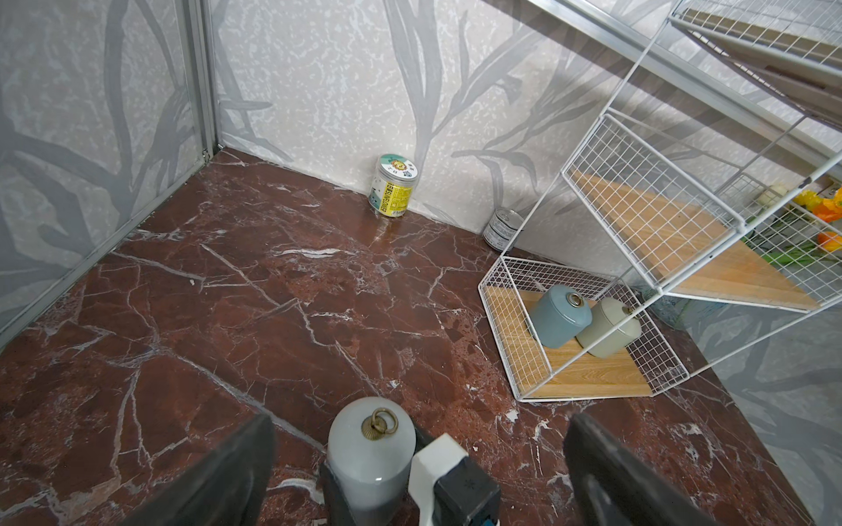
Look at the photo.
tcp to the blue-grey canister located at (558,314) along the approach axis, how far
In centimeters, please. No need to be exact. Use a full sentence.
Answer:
Moving straight along its axis, the tool tip reaches the level of the blue-grey canister located at (558,314) after 31 cm.
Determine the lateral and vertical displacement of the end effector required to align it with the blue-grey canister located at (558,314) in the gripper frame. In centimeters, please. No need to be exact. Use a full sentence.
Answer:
To line the gripper up with the blue-grey canister located at (558,314) in its own frame, it should move 22 cm to the right and 18 cm down.
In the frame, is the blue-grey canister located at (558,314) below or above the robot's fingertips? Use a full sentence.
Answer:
In the frame, the blue-grey canister located at (558,314) is above the robot's fingertips.
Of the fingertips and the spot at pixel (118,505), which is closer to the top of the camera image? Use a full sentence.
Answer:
The fingertips are closer to the top edge than the spot at pixel (118,505).
